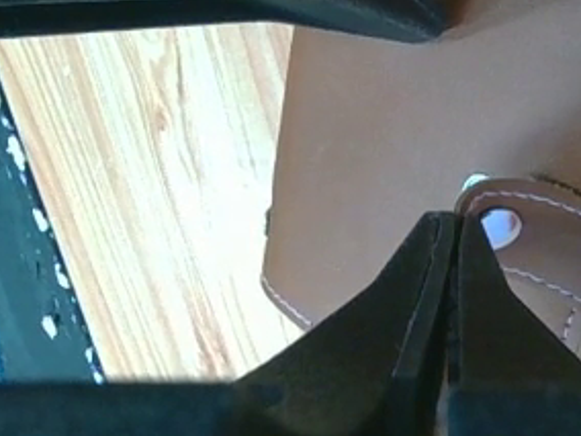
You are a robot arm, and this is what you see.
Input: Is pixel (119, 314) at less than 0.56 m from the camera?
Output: Yes
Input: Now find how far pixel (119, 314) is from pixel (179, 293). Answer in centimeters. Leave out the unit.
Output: 3.5
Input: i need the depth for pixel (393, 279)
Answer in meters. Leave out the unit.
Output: 0.113
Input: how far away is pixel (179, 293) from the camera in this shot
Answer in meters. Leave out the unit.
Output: 0.272
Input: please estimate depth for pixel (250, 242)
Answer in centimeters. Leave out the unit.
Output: 24.1
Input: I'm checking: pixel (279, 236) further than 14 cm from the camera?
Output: Yes
